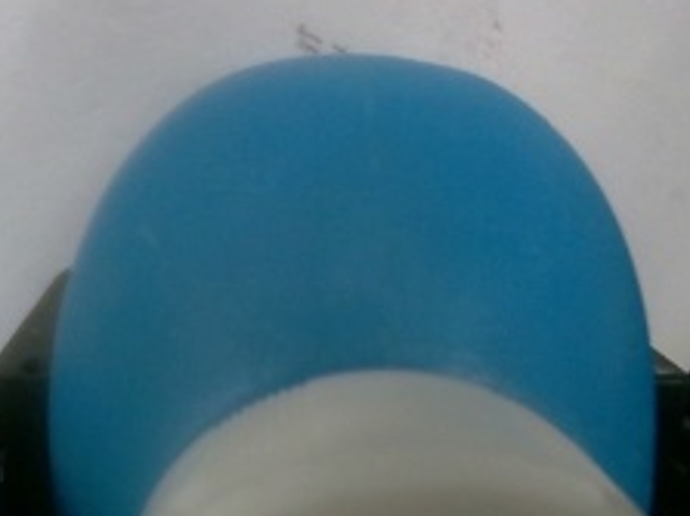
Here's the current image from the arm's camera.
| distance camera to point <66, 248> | 205 millimeters. |
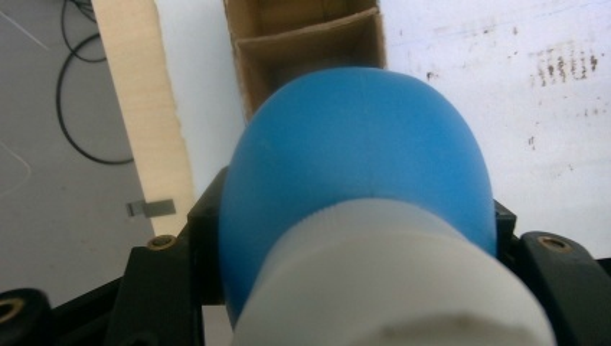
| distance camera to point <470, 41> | 351 millimeters. |
